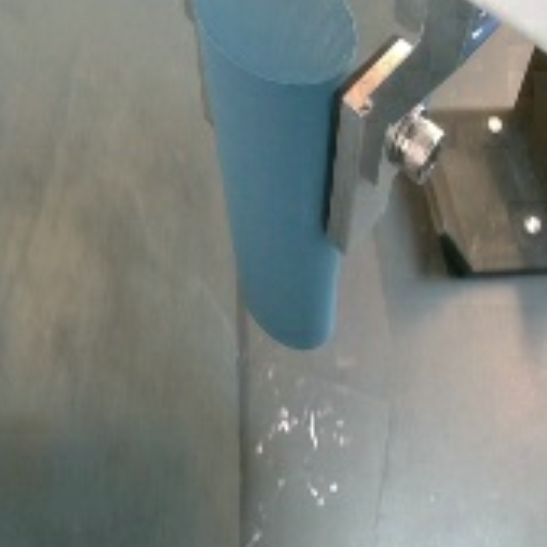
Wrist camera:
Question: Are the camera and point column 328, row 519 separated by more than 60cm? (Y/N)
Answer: N.

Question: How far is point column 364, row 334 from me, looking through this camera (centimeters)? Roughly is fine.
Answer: 30cm.

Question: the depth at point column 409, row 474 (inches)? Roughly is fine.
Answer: 10in.

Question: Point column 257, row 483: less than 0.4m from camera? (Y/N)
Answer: Y.

